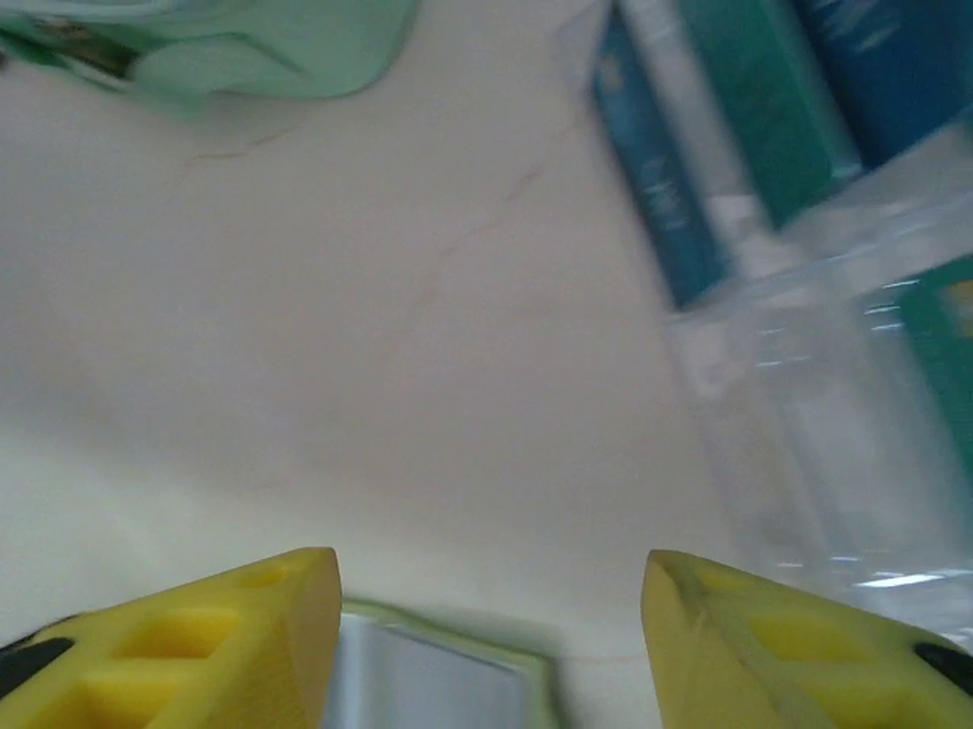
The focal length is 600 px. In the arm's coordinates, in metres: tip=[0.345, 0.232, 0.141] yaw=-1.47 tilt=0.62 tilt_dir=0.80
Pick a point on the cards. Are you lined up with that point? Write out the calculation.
Cards: pixel (770, 108)
Going straight down, the gripper lands at: (641, 458)
Offset right in the image ≈ 0.040 m
Offset up in the image ≈ 0.096 m
Image right, in the arm's axes = (cos(yaw), sin(yaw)) = (cos(-1.47), sin(-1.47)) = (0.101, -0.995)
Image up, in the arm's axes = (-sin(yaw), cos(yaw)) = (0.995, 0.101)
Move = offset right × image right + offset up × image up = 0.040 × (0.101, -0.995) + 0.096 × (0.995, 0.101) = (0.100, -0.030) m
New position = tip + move = (0.345, 0.232) + (0.100, -0.030) = (0.445, 0.202) m
Length of the move = √(0.100² + (-0.030)²) = 0.104 m
Lined up (within 0.02 m)? 0.104 ≥ 0.02, so no
